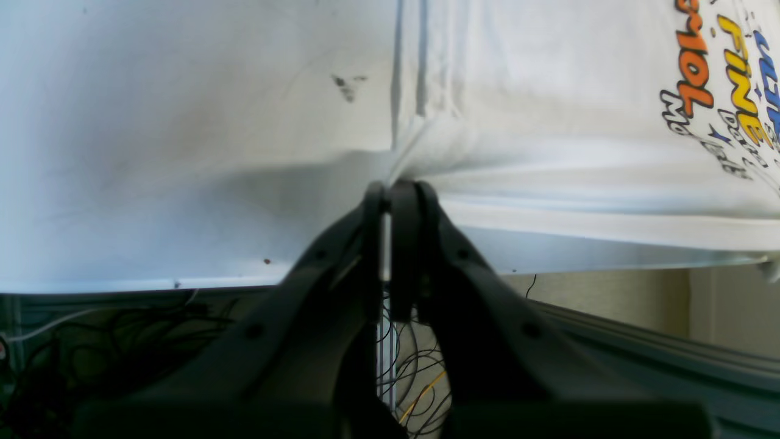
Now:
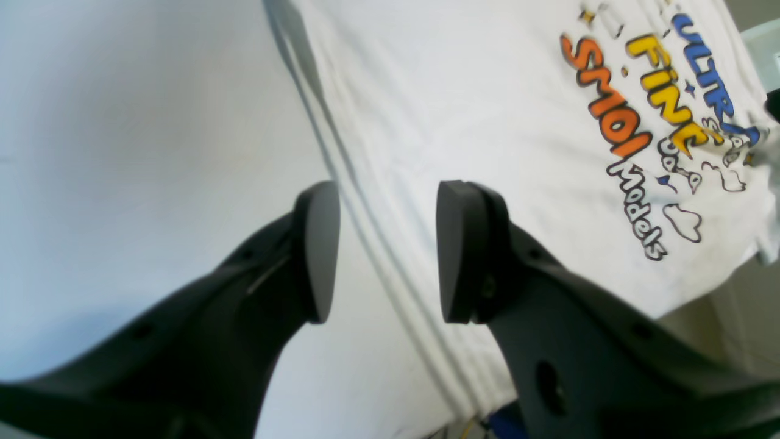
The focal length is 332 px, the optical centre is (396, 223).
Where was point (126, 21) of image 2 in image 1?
out of view
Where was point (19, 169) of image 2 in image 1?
out of view
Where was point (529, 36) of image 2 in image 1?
out of view
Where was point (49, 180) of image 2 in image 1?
out of view
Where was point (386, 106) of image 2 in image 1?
out of view
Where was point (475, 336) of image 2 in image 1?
[566, 215]
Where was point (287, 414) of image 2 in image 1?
hidden
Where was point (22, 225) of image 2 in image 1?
out of view
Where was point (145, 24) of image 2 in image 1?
out of view
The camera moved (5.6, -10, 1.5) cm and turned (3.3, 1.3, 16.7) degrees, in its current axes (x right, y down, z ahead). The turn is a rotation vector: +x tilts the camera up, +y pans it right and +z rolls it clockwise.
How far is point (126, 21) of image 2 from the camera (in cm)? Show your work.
Match in image 1: out of view, so can't triangulate
Depth: about 17.2 cm
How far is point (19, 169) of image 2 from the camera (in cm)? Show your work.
Match in image 1: out of view, so can't triangulate
Depth: about 14.5 cm
